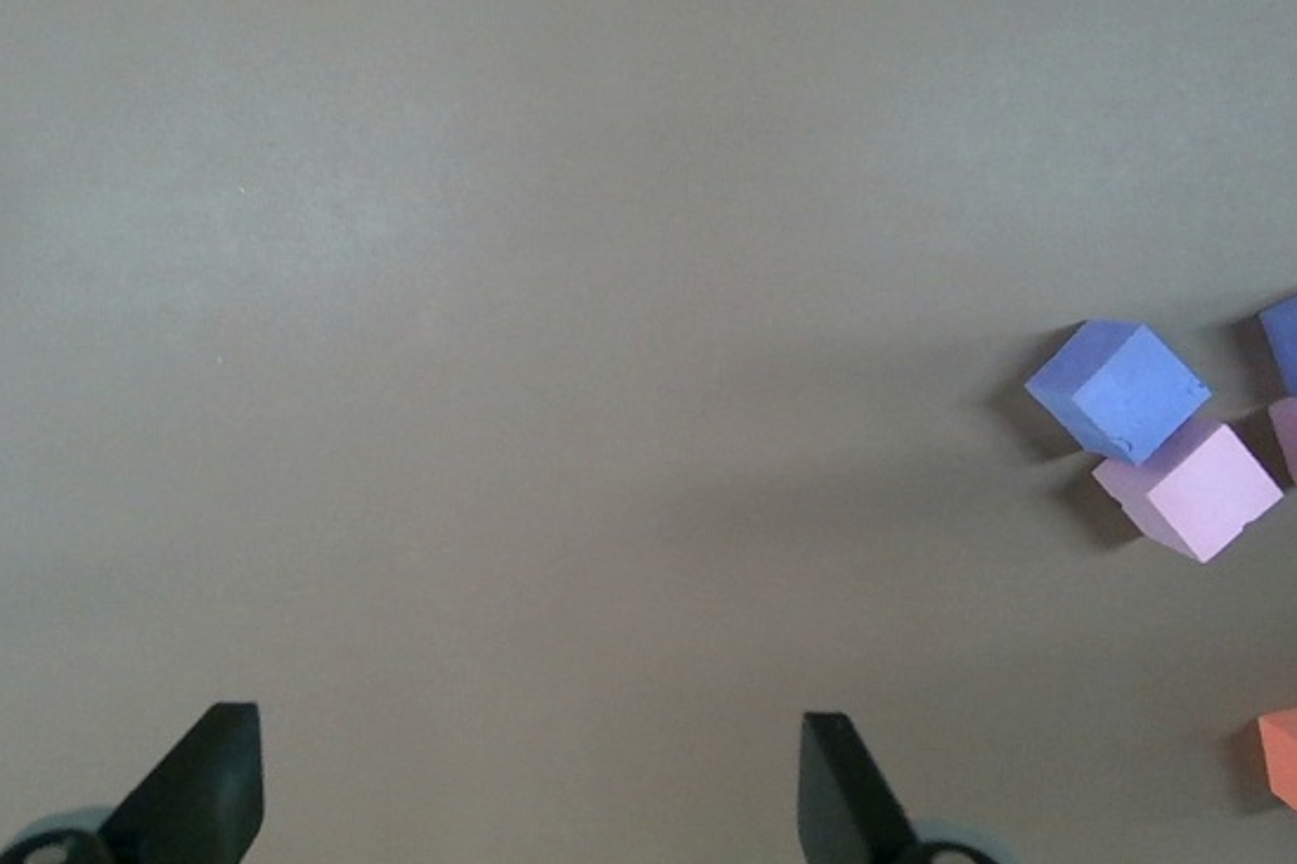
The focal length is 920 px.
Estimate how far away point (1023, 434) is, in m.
0.60
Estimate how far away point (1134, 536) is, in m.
0.61
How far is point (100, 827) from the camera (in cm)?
11.5
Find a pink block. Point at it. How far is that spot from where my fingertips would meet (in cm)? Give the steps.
Where the fingertips would meet: pixel (532, 759), depth ≈ 16.4 cm
Pink block: pixel (1194, 495), depth ≈ 54.5 cm
Ahead = object depth − fingertip depth = 54.5 − 16.4 = 38.1 cm
Right of the fingertips ≈ 37.3 cm
Down from the fingertips ≈ -1.2 cm
Distance = √(ahead² + right² + down²) = √(38.1² + 37.3² + (-1.2)²) = 53.3 cm
